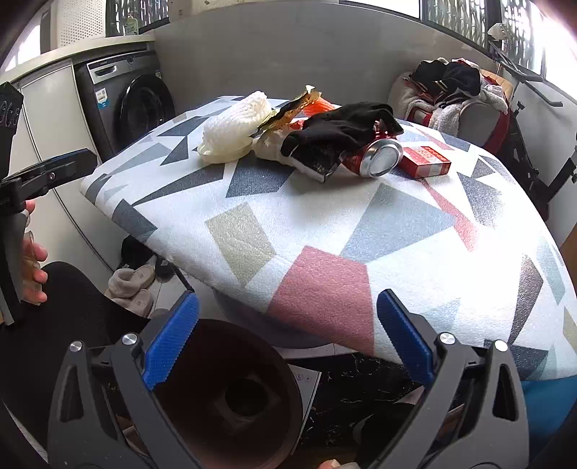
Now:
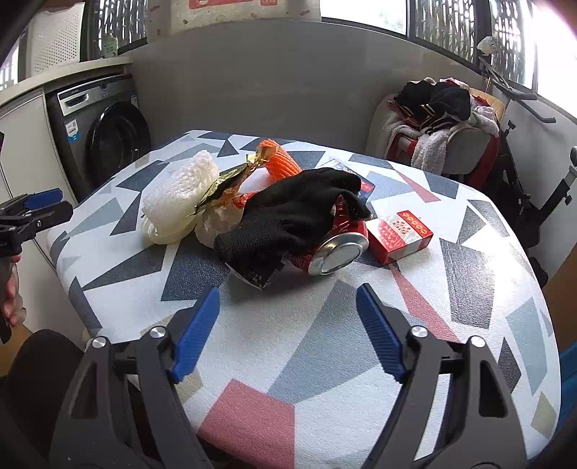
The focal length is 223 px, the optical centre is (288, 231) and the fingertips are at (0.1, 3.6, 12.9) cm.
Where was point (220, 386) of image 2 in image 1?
[294, 252]
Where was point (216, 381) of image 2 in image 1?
[289, 249]
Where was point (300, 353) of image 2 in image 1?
[362, 225]
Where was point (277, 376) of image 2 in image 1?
[346, 242]
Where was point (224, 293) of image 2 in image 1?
[288, 188]
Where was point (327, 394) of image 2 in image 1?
[392, 255]
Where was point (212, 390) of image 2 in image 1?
[286, 257]
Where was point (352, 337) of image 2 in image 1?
[402, 218]
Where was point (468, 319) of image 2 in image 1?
[489, 224]
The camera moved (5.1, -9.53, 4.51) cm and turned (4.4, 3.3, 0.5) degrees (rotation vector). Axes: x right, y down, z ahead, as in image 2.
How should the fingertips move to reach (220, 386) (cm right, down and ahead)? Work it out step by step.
In image 1: (294, 252)
Lens distortion: too large to triangulate
Estimated depth ≈ 14.6 cm
Right of the camera ≈ -5.7 cm
Down from the camera ≈ 12.8 cm
From the fingertips = (right, down, depth) - fingertips = (-5.7, 12.8, 14.6) - (0.1, 3.6, 12.9) = (-5.8, 9.2, 1.7) cm
Would the fingertips close on that exact spot? no
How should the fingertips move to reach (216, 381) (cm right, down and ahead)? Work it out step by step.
In image 1: (289, 249)
Lens distortion: too large to triangulate
Estimated depth ≈ 14.9 cm
Right of the camera ≈ -6.1 cm
Down from the camera ≈ 12.6 cm
From the fingertips = (right, down, depth) - fingertips = (-6.1, 12.6, 14.9) - (0.1, 3.6, 12.9) = (-6.2, 9.0, 2.0) cm
Would the fingertips close on that exact spot? no
